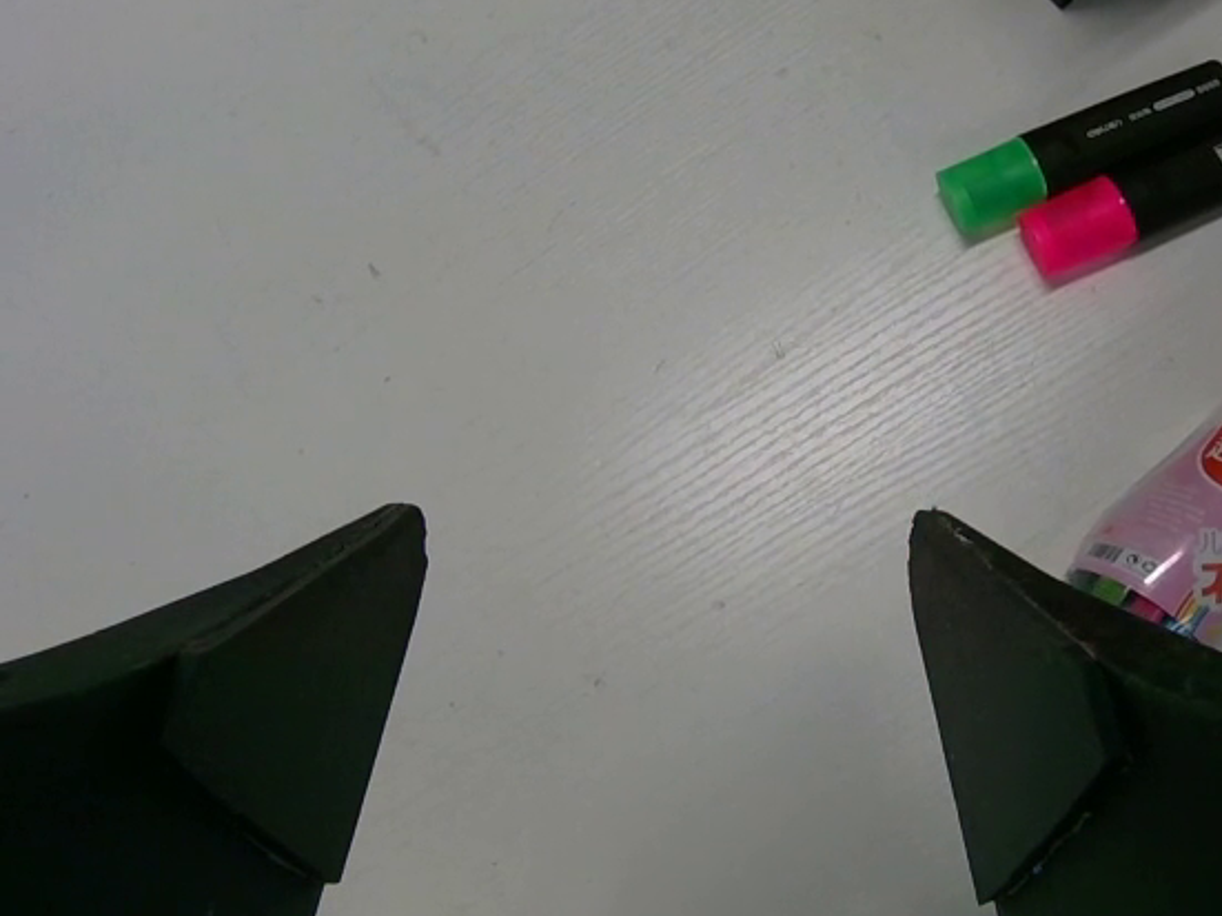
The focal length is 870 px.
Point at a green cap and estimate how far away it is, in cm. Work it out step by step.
Pixel: (992, 187)
Edges: (947, 209), (1038, 168)
Size in the image = √((1038 − 947)² + (209 − 168)²) = 100 px
True size ≈ 3.4 cm
Distance = focal length × true size / size in the image = 870 × 3.4 / 100 = 29.6 cm
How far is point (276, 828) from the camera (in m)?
0.100
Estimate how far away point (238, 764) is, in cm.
9.1
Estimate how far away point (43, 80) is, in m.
0.490
